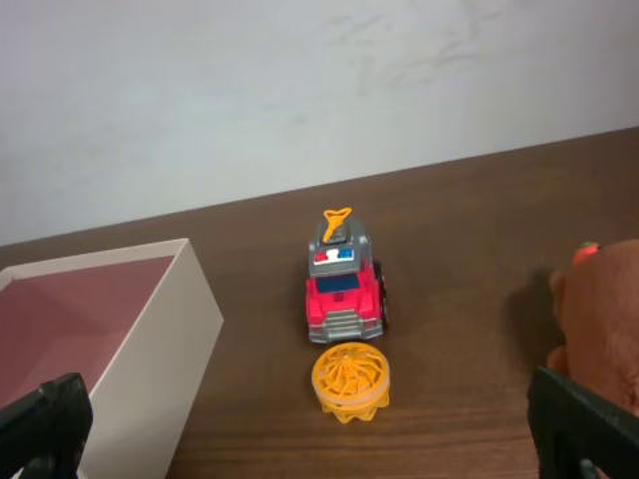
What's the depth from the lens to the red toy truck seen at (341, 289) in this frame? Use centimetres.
around 32.6cm
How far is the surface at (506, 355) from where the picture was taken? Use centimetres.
around 30.6cm
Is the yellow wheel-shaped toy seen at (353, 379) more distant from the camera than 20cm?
yes
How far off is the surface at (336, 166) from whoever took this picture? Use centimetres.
around 62.0cm
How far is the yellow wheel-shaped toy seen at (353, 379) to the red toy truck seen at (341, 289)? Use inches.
around 2.8in
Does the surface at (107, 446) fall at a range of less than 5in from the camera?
no
